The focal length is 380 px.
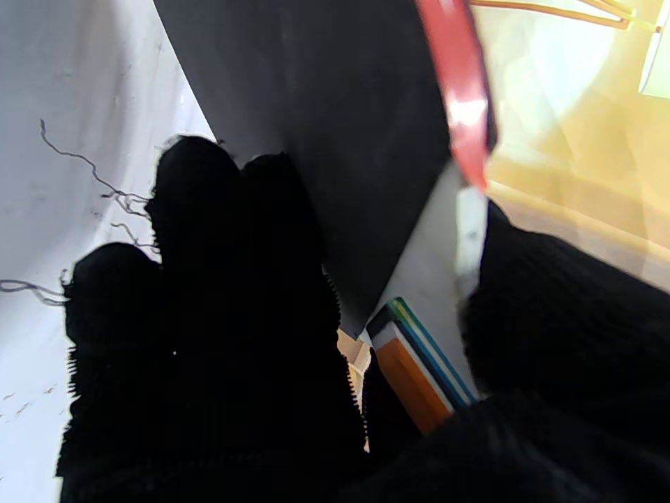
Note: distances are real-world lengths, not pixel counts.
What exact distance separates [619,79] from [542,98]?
4.43 inches

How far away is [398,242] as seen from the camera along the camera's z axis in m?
0.079

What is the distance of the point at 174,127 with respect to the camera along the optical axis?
225mm

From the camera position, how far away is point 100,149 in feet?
0.575

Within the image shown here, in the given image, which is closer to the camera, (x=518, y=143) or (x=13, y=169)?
(x=13, y=169)

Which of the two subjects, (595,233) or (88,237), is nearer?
(88,237)

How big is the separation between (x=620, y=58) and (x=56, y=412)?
773 millimetres

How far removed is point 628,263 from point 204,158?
0.576m

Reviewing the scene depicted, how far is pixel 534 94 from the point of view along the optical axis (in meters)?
0.555

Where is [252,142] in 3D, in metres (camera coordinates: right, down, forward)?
(-0.027, -0.036, 0.125)

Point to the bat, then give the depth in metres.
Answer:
[358, 127], 0.074 metres

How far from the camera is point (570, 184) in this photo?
52.8cm

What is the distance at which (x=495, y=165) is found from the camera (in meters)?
0.535

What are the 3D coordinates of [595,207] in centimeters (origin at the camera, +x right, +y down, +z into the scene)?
(34.2, -5.8, 52.0)

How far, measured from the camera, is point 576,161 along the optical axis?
534 mm

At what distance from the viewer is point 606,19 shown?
0.579m

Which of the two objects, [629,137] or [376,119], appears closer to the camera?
[376,119]
